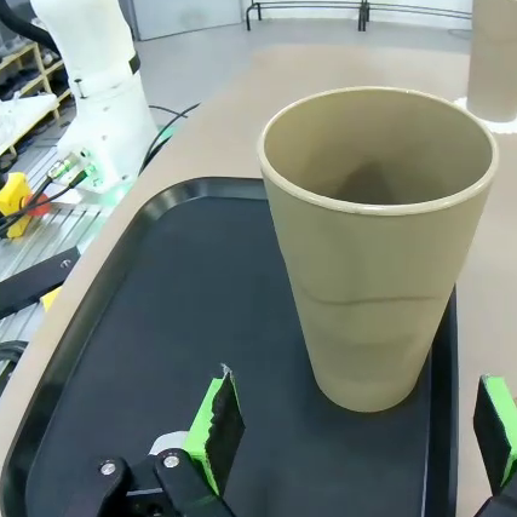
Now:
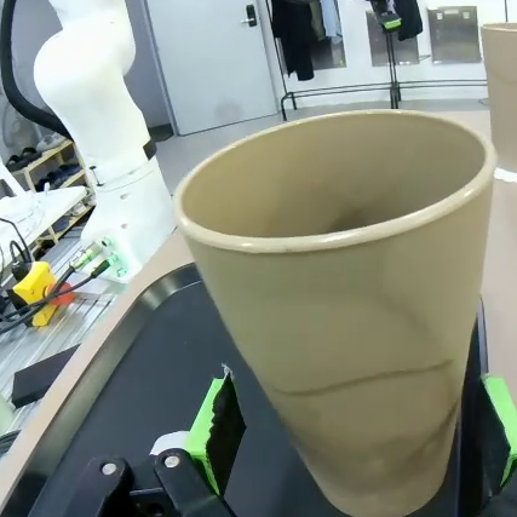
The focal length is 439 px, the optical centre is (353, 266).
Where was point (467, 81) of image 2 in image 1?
[439, 11]
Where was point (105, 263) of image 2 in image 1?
[83, 173]
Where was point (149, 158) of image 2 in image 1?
[133, 72]
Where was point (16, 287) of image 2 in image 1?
out of view
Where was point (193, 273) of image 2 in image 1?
[190, 188]
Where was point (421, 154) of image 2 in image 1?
[439, 128]
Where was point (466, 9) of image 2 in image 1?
out of view
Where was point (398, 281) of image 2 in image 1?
[439, 233]
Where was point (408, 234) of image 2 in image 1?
[451, 206]
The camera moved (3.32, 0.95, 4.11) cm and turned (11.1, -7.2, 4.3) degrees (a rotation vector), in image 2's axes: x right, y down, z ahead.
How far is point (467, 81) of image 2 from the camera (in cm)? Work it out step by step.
Match in image 1: (439, 11)
Lens distortion: too large to triangulate
Estimated depth ≈ 351.4 cm
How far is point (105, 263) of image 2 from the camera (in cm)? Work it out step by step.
Match in image 1: (83, 173)
Lens distortion: too large to triangulate
Estimated depth ≈ 59.9 cm
